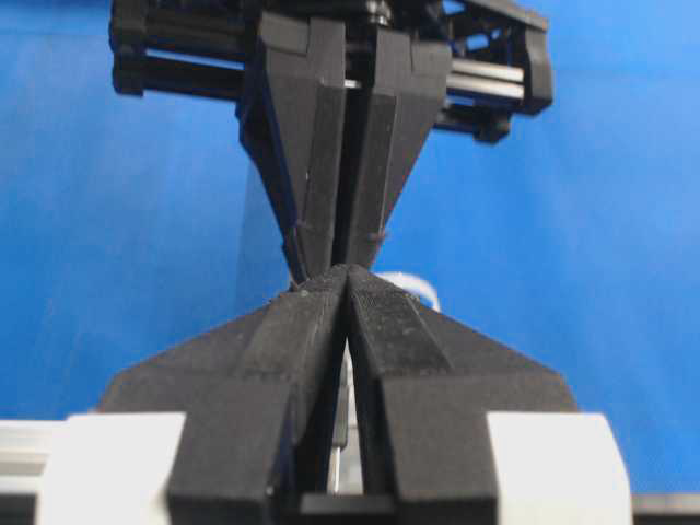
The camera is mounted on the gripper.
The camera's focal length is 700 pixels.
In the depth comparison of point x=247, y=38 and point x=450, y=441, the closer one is point x=450, y=441.
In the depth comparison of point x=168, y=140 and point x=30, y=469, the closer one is point x=30, y=469.
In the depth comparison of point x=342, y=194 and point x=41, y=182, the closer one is point x=342, y=194.
